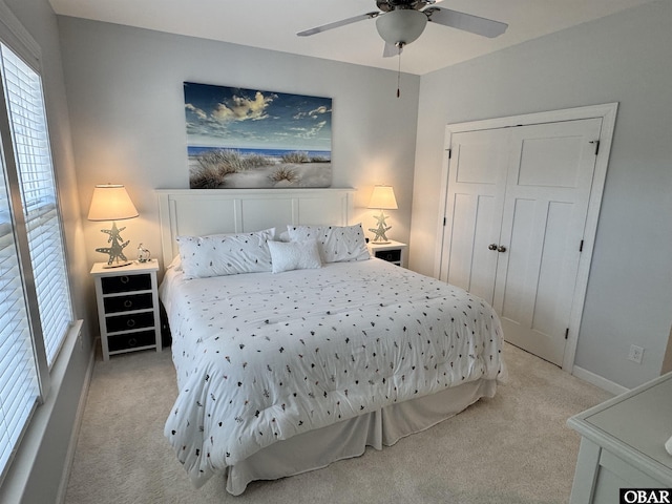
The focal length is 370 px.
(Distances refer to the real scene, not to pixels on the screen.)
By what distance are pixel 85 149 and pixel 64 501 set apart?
8.33 ft

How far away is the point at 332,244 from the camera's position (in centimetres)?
357

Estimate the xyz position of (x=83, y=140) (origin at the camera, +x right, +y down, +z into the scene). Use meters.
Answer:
(-2.08, -0.92, 3.01)

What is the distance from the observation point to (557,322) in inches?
120

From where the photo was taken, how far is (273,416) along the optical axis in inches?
67.8

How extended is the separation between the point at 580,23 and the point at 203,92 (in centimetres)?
308

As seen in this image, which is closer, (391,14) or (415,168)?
(391,14)

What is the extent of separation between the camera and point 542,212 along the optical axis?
309 cm

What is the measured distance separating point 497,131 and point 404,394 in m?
2.60

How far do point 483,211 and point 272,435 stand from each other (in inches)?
114

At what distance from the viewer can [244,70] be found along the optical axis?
3422 millimetres

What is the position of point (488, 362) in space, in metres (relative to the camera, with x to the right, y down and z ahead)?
(1.01, 0.73, 2.40)

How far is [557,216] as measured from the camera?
2.99m

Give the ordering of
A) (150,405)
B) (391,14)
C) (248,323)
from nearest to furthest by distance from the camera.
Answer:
1. (391,14)
2. (248,323)
3. (150,405)

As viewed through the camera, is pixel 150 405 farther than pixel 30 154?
Yes

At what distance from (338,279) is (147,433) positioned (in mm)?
1622

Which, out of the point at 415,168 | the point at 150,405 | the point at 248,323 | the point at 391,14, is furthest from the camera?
the point at 415,168

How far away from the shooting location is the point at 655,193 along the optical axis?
2410 millimetres

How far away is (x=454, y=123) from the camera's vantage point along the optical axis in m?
3.87

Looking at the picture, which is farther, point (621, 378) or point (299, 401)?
point (621, 378)

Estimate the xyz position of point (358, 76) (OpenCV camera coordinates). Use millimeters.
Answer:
(243, -1895, 3934)

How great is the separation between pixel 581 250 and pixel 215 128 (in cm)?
328

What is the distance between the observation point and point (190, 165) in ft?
11.1
